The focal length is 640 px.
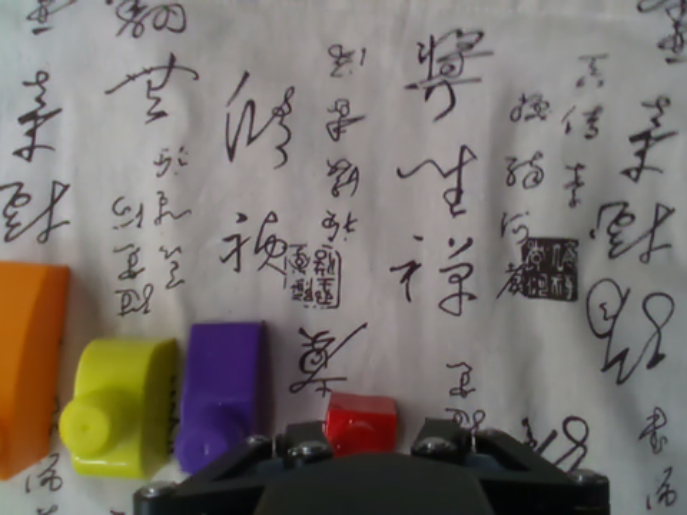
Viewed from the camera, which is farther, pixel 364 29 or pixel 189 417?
pixel 364 29

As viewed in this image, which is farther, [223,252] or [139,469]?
[223,252]

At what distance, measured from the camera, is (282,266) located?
12.75 inches

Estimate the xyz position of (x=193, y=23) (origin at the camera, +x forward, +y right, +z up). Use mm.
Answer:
(326, -74, 116)

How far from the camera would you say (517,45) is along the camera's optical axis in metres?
0.317

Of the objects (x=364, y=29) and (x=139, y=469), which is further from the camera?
(x=364, y=29)

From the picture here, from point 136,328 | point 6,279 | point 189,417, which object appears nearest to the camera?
point 189,417

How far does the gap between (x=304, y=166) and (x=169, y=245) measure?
0.253ft

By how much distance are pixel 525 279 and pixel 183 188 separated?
6.92 inches

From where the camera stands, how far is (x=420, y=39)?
0.321 meters

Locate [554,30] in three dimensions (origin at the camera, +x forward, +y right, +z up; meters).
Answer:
(0.311, 0.103, 0.111)

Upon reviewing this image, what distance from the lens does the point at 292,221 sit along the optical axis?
324mm

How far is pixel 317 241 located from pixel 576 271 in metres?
0.129

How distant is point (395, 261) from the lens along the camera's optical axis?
1.052ft

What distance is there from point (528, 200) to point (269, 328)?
0.472 feet

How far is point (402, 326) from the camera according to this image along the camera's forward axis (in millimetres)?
320

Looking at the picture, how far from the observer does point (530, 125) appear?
31.8cm

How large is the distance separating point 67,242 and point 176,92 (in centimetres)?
9.1

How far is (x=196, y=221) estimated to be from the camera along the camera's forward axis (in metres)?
0.326

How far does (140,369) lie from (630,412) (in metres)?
0.232

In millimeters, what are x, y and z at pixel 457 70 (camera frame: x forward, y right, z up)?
(320, 57, 94)

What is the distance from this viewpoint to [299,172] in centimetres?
32.4

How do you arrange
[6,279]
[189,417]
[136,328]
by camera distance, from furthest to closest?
[136,328] > [6,279] > [189,417]
